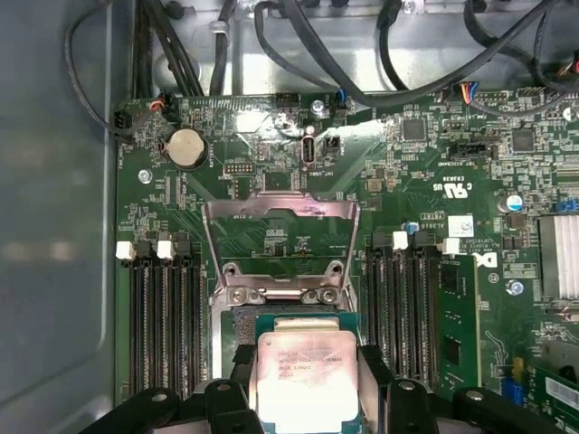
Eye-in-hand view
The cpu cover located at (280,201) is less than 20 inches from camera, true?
Yes.
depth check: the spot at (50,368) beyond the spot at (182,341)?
No.
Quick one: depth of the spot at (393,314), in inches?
7.2
